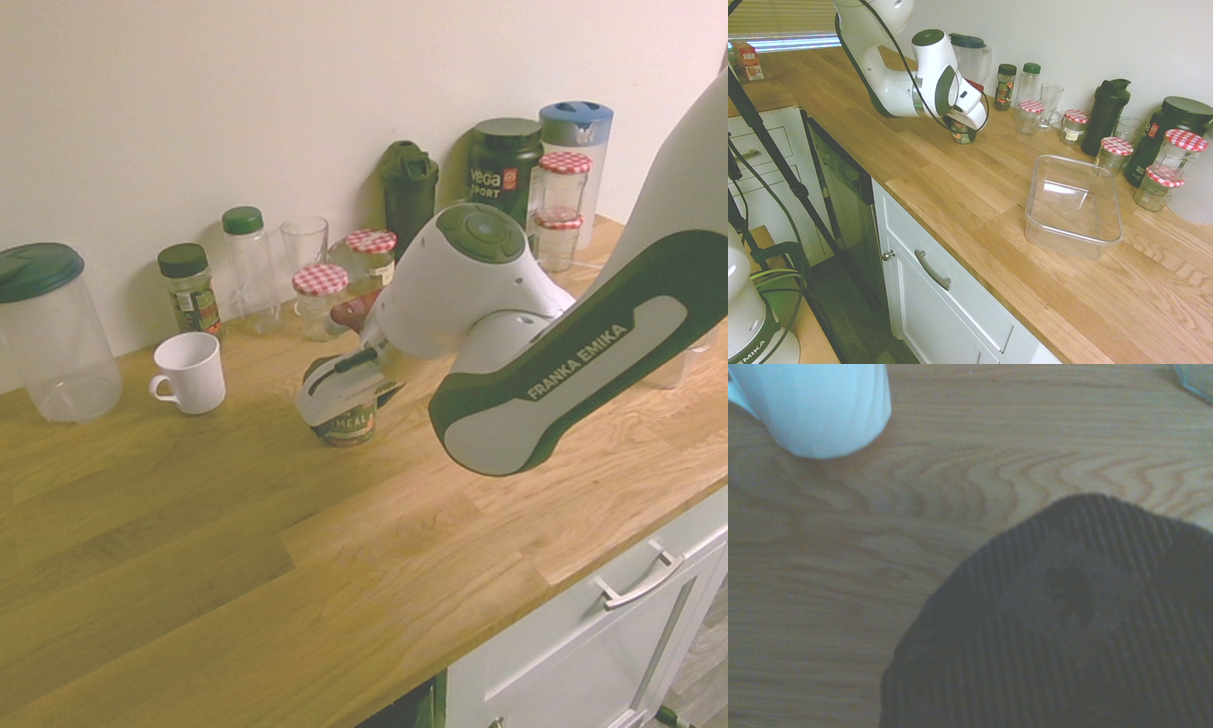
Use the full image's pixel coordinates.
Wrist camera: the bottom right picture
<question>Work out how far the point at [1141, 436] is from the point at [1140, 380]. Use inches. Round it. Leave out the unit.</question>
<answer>2</answer>
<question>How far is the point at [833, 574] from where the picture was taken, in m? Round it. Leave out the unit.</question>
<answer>0.26</answer>
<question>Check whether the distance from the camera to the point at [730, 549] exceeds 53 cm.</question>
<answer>nope</answer>
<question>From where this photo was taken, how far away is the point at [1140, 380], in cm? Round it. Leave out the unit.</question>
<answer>33</answer>
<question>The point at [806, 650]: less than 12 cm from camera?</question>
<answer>nope</answer>
